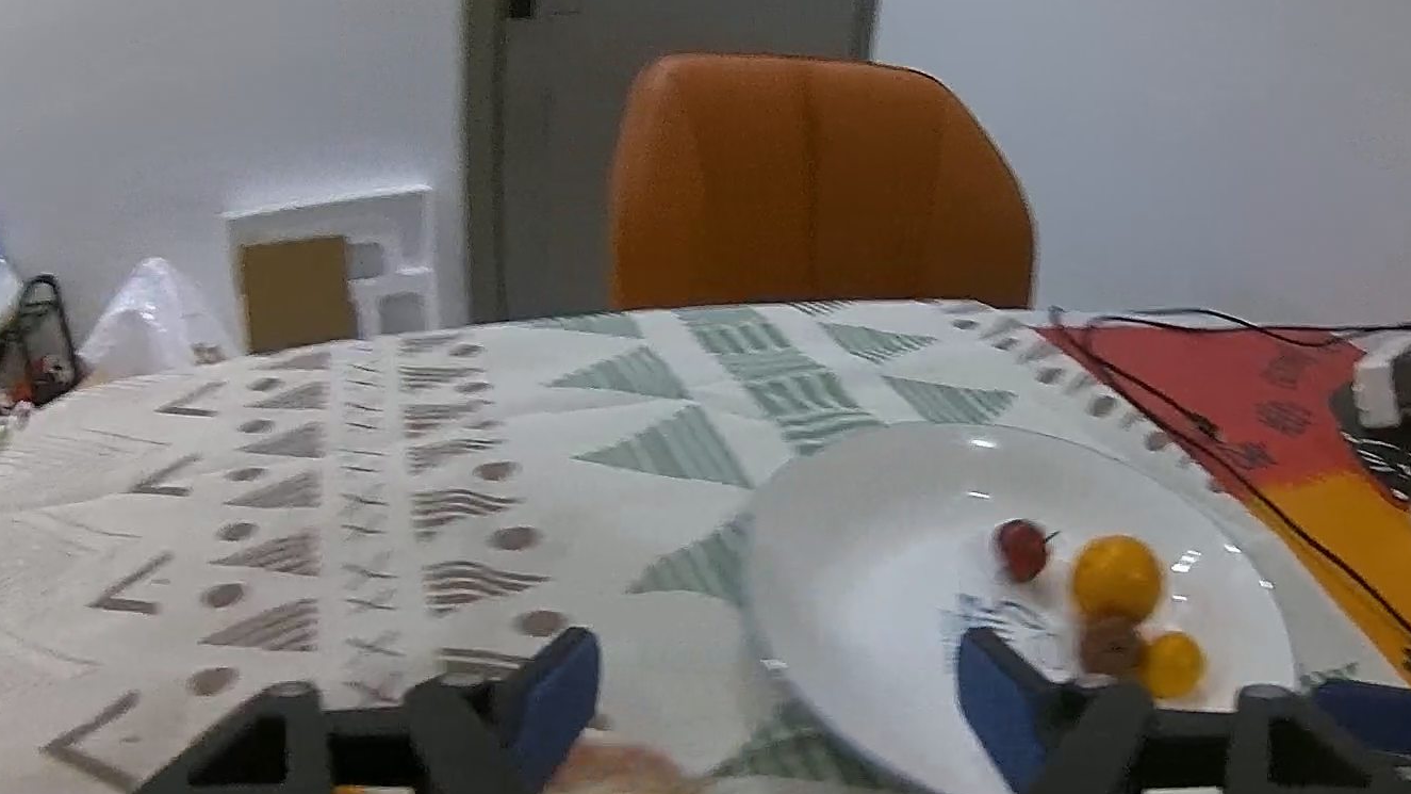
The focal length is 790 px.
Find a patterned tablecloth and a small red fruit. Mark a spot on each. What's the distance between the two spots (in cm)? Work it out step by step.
Patterned tablecloth: at (365, 488), depth: about 31.6 cm
Small red fruit: at (1022, 548), depth: about 30.1 cm
Difference across the image: about 28.0 cm
Depth difference = 31.6 - 30.1 = 1.5 cm
Distance = sqrt(difference across the image^2 + depth difference^2) = sqrt(28.0^2 + 1.5^2) = 28.0 cm
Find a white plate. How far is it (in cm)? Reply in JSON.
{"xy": [875, 507], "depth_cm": 31.5}
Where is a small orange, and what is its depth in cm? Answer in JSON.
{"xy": [1174, 665], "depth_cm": 24.9}
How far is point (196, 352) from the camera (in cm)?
120.3
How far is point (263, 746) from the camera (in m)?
0.079
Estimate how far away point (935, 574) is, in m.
0.309
